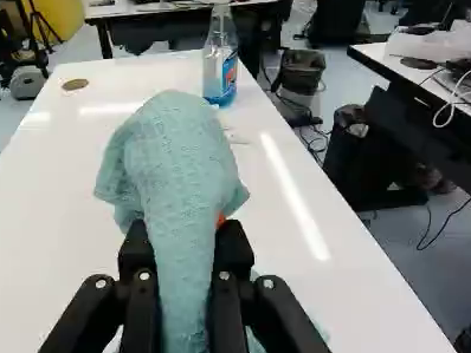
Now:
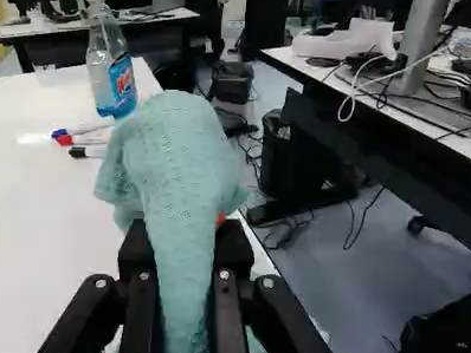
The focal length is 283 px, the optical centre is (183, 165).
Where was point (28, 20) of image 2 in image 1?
[113, 1]
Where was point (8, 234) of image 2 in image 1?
hidden
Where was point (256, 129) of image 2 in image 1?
[320, 122]
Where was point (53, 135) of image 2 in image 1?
hidden
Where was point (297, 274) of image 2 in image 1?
hidden
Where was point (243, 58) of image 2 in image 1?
[310, 45]
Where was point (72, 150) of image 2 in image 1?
hidden
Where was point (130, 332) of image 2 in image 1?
on the gripper
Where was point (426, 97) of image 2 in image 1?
out of view
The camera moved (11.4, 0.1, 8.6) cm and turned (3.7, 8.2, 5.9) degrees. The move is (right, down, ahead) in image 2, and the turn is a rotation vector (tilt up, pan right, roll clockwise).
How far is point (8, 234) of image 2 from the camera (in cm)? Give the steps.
Match in image 1: hidden, so can't triangulate
Depth ~ 34.7 cm
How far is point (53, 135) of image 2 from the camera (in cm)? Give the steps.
Match in image 1: hidden, so can't triangulate
Depth ~ 52.2 cm
